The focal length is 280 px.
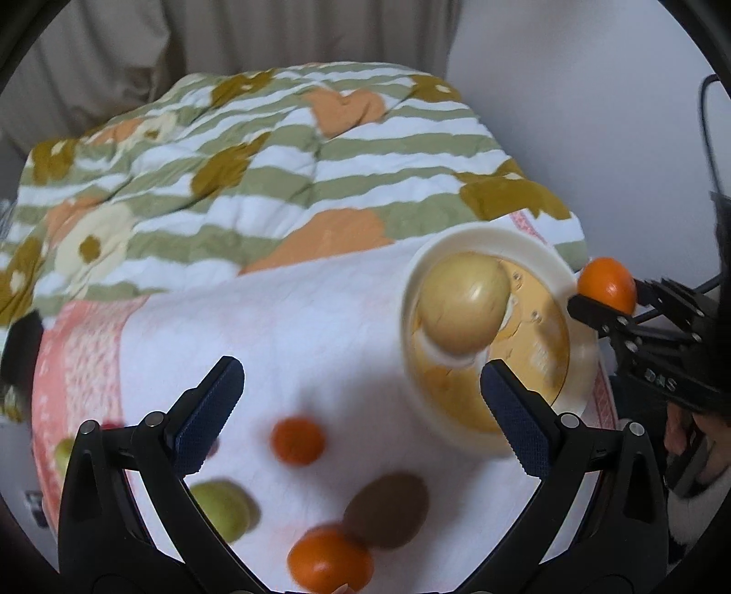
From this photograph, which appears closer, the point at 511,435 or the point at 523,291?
the point at 511,435

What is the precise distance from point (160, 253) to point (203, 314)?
1.101 feet

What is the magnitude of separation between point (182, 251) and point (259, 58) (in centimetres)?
95.5

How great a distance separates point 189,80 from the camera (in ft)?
2.33

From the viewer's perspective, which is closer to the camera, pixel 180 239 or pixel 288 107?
pixel 180 239

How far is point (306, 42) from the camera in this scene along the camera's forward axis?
0.82 m

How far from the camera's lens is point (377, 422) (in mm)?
189

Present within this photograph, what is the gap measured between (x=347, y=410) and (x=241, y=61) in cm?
128.6

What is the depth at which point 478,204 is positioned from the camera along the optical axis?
1.450ft

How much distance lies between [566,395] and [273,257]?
1.428 feet

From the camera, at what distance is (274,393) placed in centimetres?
19.4

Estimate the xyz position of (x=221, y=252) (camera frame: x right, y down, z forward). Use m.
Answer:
(-0.228, -0.042, 0.407)

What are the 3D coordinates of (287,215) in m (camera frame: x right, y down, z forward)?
(-0.136, -0.114, 0.481)

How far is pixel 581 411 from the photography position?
0.524 feet

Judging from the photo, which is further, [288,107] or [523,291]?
[288,107]

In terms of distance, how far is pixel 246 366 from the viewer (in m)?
0.20

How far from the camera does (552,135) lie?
23.23 inches

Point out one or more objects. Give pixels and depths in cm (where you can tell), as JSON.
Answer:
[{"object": "brown kiwi", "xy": [388, 509], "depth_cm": 13.0}, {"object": "cream plate", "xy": [493, 240], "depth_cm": 24.3}, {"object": "green fruit", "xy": [224, 509]}, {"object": "yellow-brown pear", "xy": [462, 305], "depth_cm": 16.2}]
